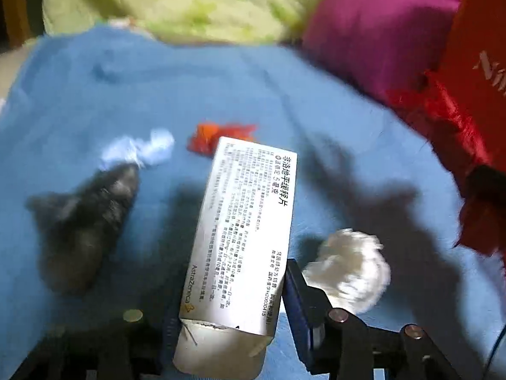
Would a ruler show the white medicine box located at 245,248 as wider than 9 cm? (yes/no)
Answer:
no
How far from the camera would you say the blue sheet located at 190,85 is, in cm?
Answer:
38.4 cm
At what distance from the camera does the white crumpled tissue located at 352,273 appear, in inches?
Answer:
5.6 in
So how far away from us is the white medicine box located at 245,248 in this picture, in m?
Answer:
0.110 m
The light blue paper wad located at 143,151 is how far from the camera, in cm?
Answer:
25.1 cm
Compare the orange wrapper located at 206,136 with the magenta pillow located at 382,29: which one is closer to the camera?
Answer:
the orange wrapper
